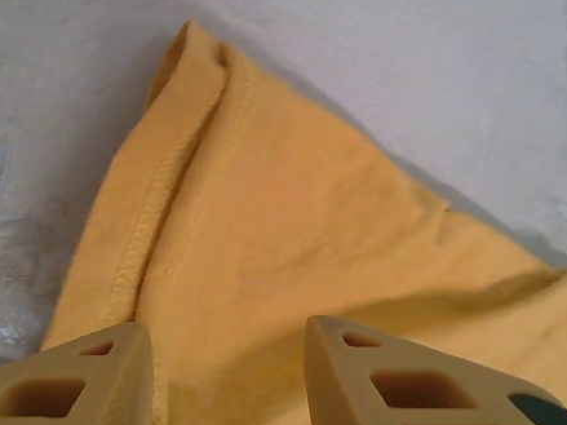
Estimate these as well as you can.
What about the cloth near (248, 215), within 0.05 metres of the jaw tips? Answer in JSON. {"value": false}
